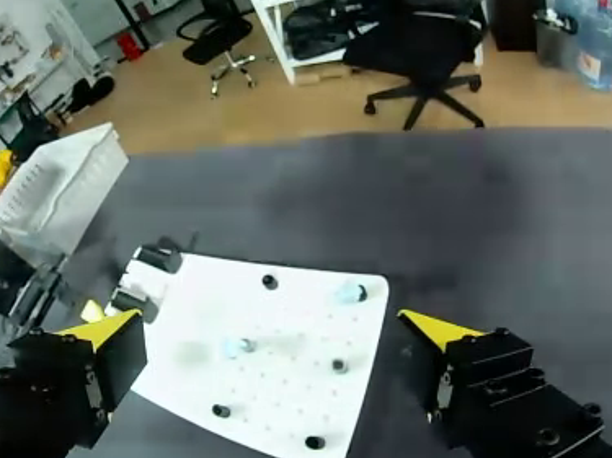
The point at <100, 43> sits 3.664 m from the camera.
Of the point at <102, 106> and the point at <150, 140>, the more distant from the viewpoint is the point at <102, 106>.
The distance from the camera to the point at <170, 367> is 0.283 m.
